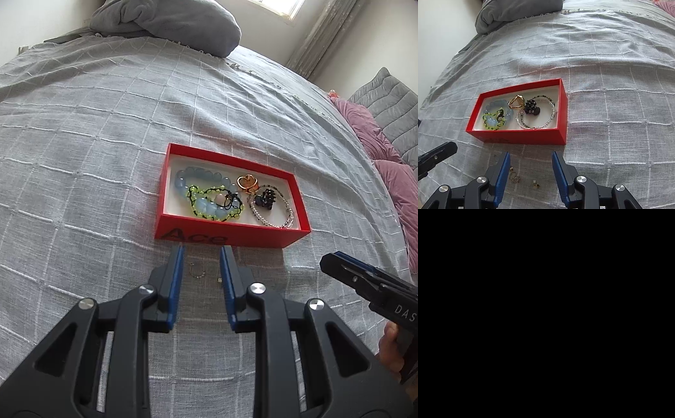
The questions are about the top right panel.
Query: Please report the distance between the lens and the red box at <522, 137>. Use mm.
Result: 195 mm
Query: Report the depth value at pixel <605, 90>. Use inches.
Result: 9.5 in
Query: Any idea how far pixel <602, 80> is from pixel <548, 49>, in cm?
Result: 20.4 cm
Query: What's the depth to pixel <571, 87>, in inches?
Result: 10.7 in
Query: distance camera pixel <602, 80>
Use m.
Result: 0.256 m
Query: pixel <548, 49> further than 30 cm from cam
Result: yes
